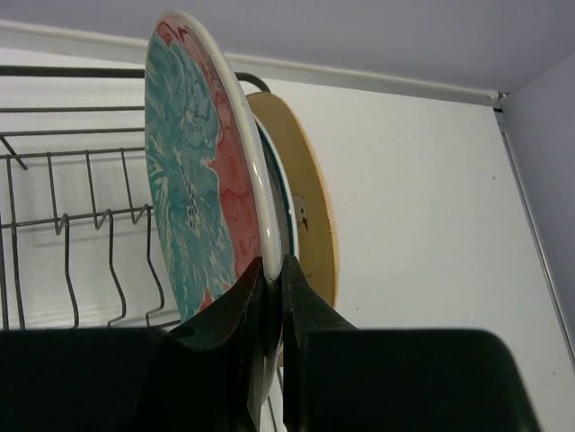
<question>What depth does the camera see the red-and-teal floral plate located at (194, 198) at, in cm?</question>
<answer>The camera sees the red-and-teal floral plate located at (194, 198) at a depth of 21.5 cm.</answer>
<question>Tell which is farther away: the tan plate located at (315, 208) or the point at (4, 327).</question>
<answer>Measured from the camera, the farther of the tan plate located at (315, 208) and the point at (4, 327) is the point at (4, 327).</answer>
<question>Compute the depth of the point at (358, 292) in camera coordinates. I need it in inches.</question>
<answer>Measured from the camera, the point at (358, 292) is 16.2 in away.</answer>
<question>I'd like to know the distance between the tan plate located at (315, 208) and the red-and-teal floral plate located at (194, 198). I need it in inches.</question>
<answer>The distance separating the tan plate located at (315, 208) and the red-and-teal floral plate located at (194, 198) is roughly 3.0 in.</answer>
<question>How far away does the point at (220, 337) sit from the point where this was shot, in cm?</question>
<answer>The point at (220, 337) is at a depth of 7.0 cm.</answer>
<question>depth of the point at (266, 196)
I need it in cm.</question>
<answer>Measured from the camera, the point at (266, 196) is 12.7 cm away.</answer>
